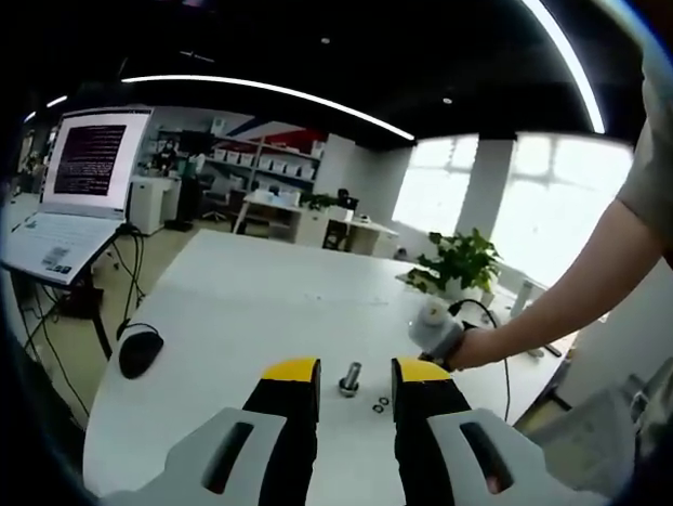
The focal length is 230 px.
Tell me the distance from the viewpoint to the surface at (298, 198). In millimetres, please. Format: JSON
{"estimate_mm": 3423}
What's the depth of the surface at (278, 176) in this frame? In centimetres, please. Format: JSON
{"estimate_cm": 517.2}
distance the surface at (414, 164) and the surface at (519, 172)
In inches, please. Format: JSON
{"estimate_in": 97.0}
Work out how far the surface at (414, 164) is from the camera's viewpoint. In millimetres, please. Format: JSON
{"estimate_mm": 4280}
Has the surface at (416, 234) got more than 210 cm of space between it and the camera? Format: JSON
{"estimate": true}
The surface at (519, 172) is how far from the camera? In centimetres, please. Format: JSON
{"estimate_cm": 205.6}
